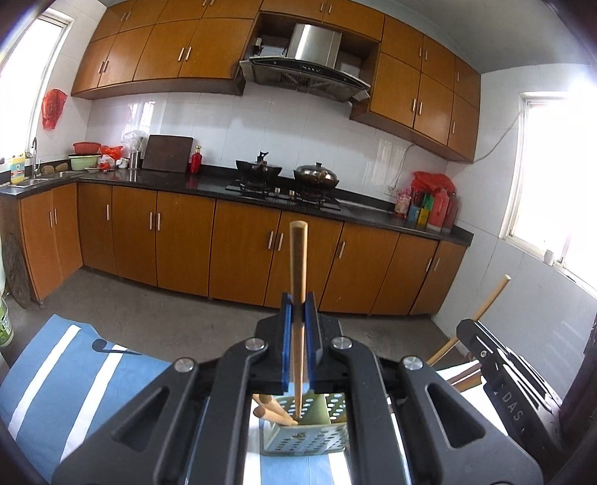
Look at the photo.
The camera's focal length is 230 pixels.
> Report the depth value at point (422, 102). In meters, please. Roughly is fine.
1.3m
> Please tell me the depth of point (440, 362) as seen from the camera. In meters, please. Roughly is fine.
1.2m
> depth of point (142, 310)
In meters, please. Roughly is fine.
1.1m
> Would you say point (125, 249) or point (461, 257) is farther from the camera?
point (461, 257)
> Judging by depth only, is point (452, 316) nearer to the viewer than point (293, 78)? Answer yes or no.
no
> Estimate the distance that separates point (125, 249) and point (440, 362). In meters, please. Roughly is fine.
2.3m
